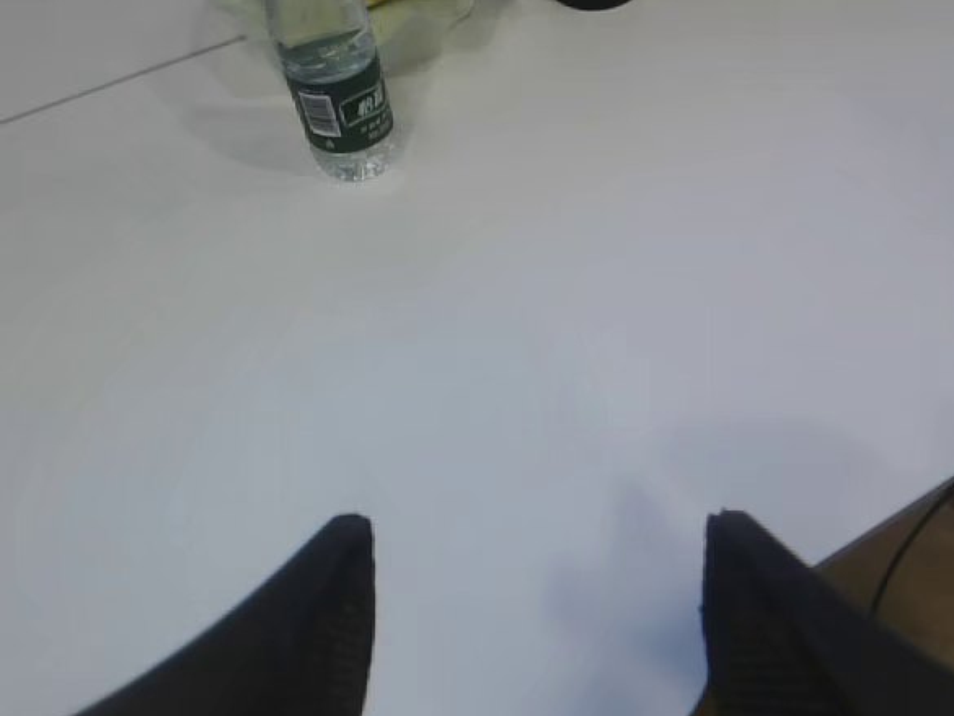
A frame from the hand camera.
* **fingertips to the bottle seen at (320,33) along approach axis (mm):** 401
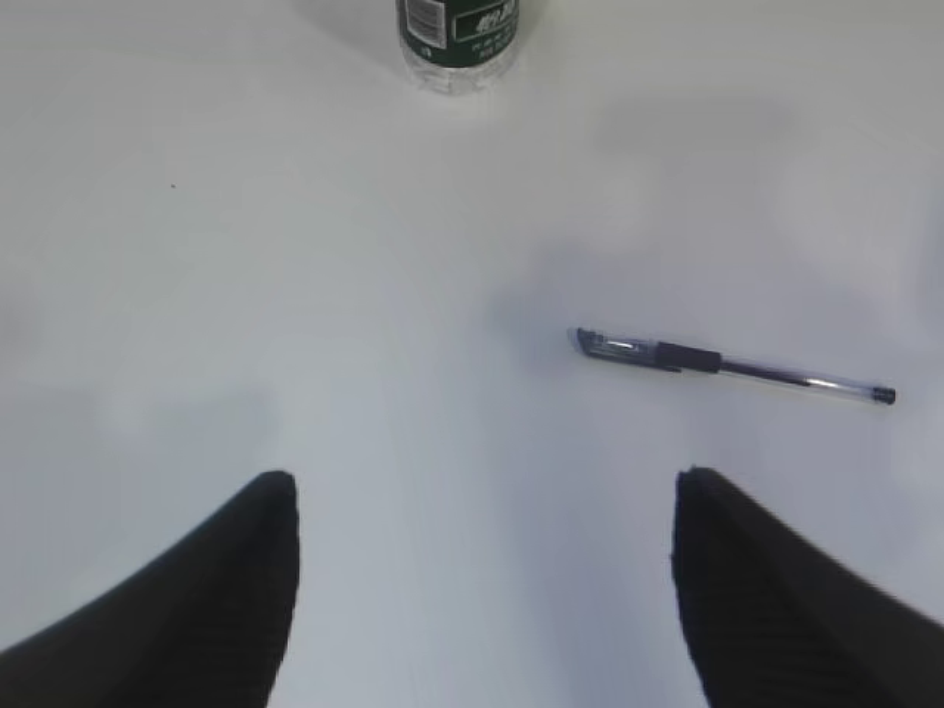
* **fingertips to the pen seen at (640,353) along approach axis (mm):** 215
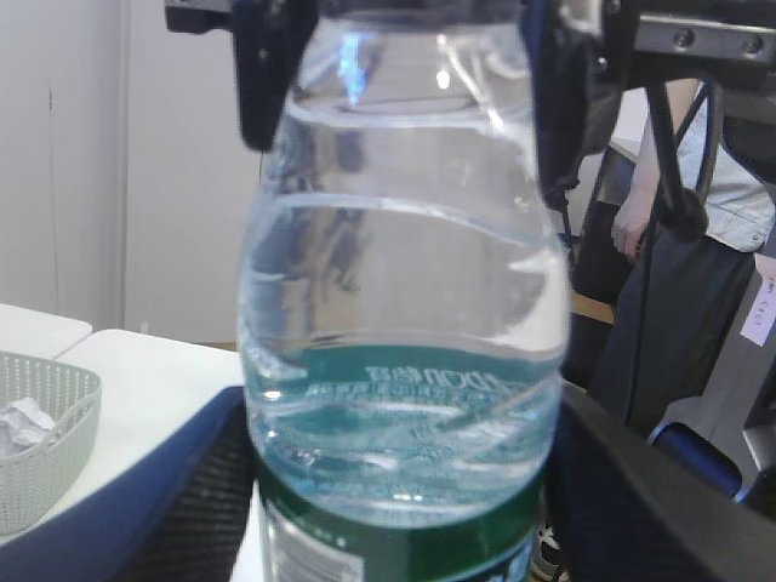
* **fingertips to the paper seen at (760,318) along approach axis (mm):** 280
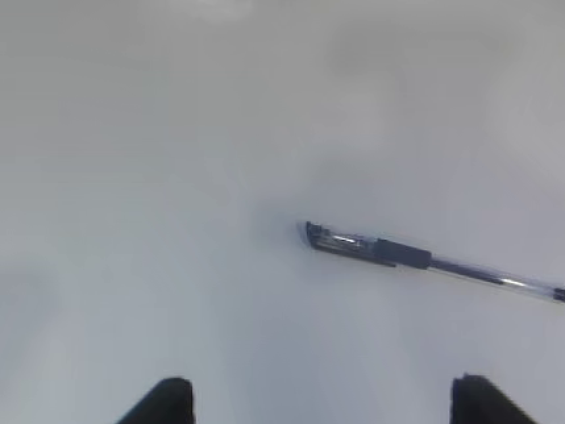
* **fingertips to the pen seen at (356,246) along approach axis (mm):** 213
